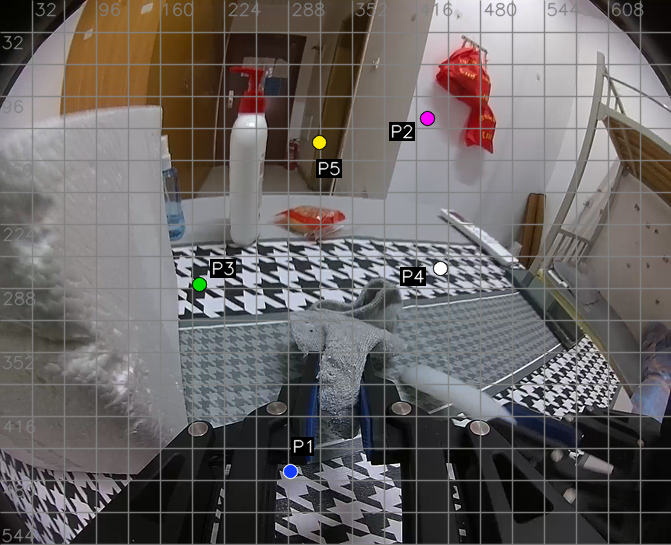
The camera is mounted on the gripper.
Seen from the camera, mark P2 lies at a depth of 41 inches.
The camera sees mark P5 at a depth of 93 inches.
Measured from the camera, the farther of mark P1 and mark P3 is mark P3.
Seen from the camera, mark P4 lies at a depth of 13 inches.
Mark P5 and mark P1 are 110 inches apart.
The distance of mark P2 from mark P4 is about 46 inches.
